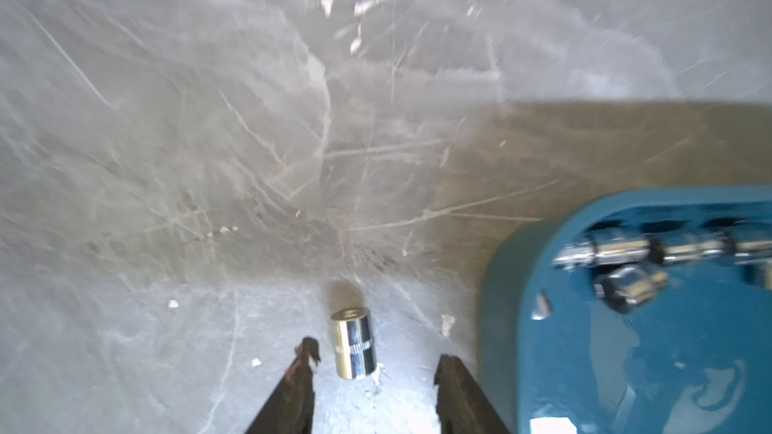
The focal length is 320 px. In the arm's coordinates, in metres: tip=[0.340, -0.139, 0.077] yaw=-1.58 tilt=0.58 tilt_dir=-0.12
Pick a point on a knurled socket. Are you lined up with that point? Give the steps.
Knurled socket: pixel (355, 356)
Where the gripper would land: (363, 324)
Offset right in the image ≈ -0.004 m
Offset up in the image ≈ -0.013 m
Image right, in the arm's axes = (cos(yaw), sin(yaw)) = (cos(-1.58), sin(-1.58)) = (-0.009, -1.000)
Image up, in the arm's axes = (-sin(yaw), cos(yaw)) = (1.000, -0.009)
Move = offset right × image right + offset up × image up = -0.004 × (-0.009, -1.000) + (-0.013) × (1.000, -0.009) = (-0.013, 0.004) m
Goal = tip + move = (0.340, -0.139) + (-0.013, 0.004) = (0.327, -0.135) m
Distance to move = √((-0.013)² + 0.004²) = 0.014 m
Lined up (within 0.02 m)? 0.014 < 0.02, so yes
